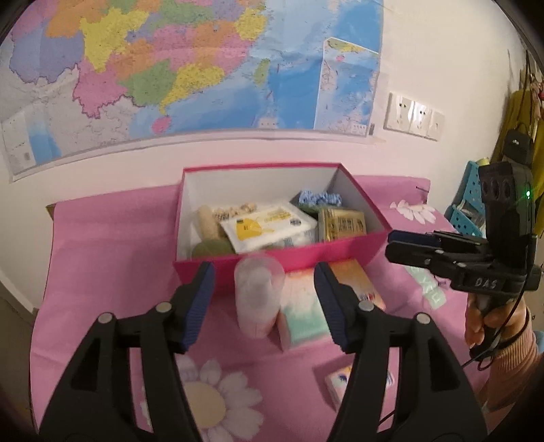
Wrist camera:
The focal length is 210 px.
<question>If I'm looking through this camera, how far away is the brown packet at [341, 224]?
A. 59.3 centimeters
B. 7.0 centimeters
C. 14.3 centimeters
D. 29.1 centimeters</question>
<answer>D</answer>
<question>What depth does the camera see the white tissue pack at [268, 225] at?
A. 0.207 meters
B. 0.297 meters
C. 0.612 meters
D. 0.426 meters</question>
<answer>B</answer>
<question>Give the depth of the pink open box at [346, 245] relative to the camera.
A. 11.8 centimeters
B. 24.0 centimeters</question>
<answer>B</answer>
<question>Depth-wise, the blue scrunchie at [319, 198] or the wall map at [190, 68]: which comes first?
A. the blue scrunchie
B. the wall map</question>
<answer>B</answer>
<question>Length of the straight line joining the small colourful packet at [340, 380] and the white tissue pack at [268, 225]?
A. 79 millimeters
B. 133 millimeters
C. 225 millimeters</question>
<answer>C</answer>
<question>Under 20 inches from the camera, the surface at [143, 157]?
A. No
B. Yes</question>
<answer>B</answer>
